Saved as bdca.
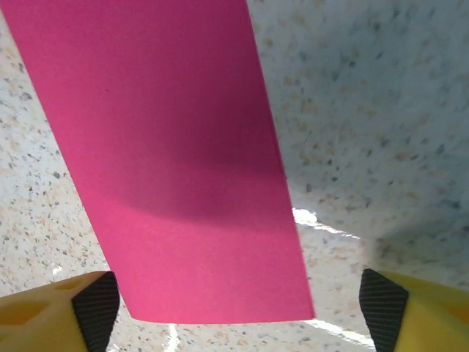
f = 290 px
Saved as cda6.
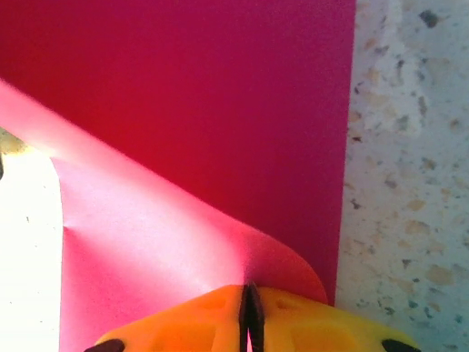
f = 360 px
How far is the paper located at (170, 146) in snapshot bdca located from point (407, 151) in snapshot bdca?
Somewhere around 8.0 centimeters.
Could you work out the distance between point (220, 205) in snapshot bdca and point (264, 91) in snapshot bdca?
It's about 4.5 centimeters.
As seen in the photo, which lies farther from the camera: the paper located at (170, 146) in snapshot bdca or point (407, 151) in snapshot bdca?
The paper located at (170, 146) in snapshot bdca is deeper.
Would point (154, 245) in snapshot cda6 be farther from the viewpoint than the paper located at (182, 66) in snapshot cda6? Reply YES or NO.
YES
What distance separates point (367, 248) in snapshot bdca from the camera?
Around 9.8 centimeters.
